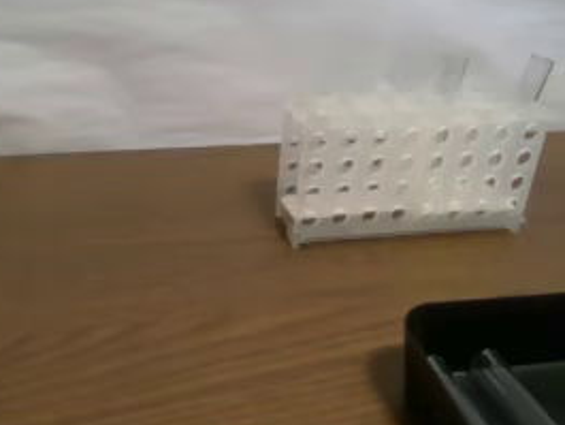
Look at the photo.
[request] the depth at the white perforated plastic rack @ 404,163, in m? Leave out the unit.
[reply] 0.47
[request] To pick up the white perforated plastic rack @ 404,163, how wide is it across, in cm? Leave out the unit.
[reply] 10
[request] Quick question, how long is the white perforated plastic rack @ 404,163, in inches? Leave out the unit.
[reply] 7
